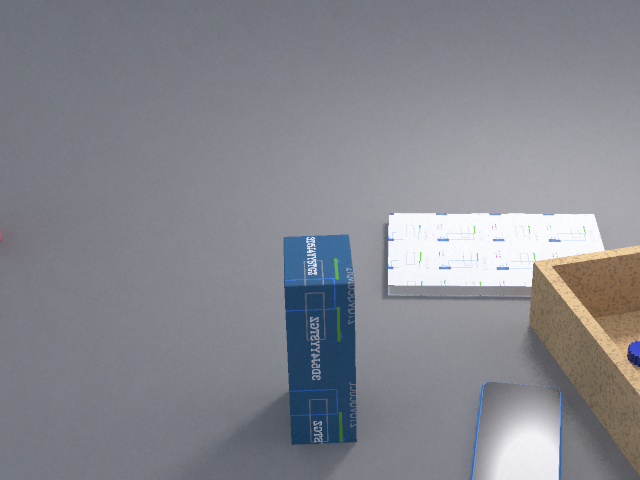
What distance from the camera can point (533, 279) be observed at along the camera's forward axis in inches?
49.03

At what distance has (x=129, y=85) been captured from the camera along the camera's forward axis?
1879 mm

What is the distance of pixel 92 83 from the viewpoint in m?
1.890

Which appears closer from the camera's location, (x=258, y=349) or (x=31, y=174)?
(x=258, y=349)

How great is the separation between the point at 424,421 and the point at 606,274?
0.865 feet

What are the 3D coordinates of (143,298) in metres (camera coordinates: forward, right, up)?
(1.338, -0.193, -0.064)

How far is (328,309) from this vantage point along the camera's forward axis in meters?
1.041

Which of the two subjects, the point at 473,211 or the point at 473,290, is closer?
the point at 473,290

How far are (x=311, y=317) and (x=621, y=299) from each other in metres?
0.393

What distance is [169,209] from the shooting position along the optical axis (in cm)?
151.9

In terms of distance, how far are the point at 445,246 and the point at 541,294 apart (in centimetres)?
18.8

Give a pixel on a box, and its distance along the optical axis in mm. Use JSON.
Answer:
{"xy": [320, 338], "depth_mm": 1055}

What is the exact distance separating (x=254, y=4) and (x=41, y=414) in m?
1.205

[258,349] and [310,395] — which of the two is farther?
[258,349]

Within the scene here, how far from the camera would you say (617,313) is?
1.280m

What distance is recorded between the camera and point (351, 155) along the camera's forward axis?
1641 millimetres

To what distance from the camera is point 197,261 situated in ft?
4.610

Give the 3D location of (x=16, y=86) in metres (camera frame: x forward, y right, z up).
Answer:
(1.888, -0.468, 0.237)
